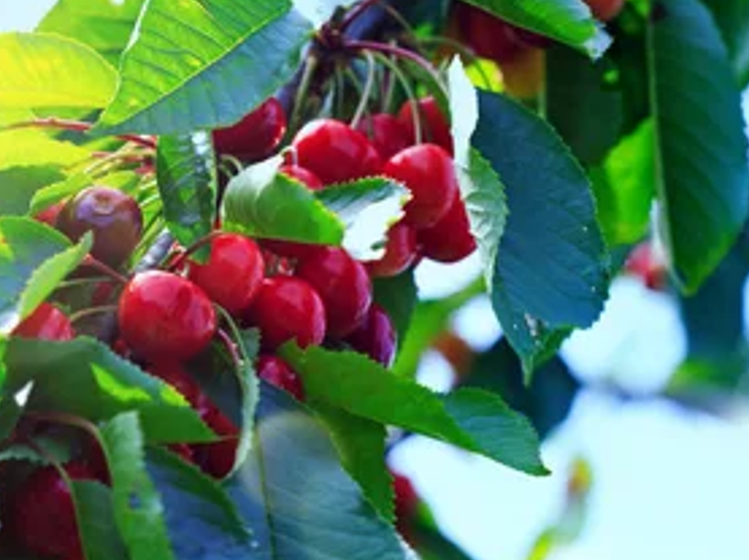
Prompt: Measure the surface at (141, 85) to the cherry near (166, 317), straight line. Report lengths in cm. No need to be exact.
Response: 5 centimeters

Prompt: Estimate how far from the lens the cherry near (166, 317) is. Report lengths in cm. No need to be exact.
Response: 56 centimeters

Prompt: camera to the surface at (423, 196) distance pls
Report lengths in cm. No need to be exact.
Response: 66 centimeters

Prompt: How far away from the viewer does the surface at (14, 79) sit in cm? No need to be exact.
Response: 60 centimeters

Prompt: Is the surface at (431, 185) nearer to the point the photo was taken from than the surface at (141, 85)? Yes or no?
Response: No

